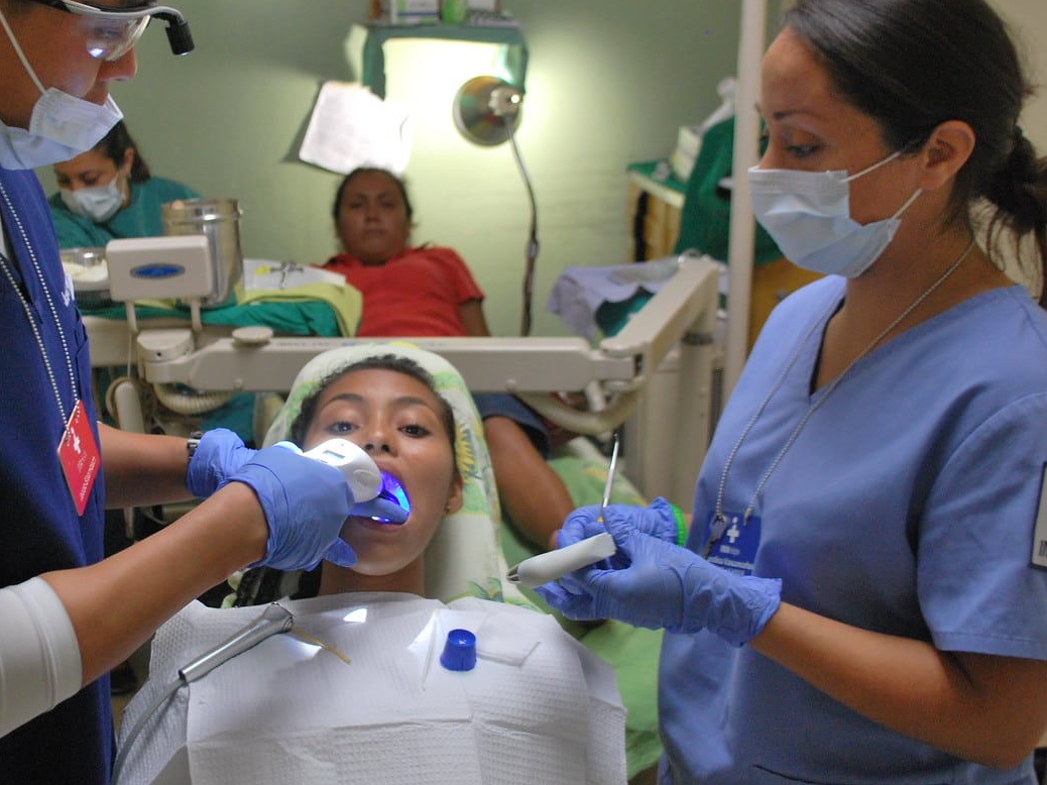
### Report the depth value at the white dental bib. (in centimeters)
About 101.8 centimetres

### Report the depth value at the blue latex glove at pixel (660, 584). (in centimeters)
About 92.7 centimetres

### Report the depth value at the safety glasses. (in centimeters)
About 80.1 centimetres

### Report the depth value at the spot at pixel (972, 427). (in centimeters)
About 86.4 centimetres

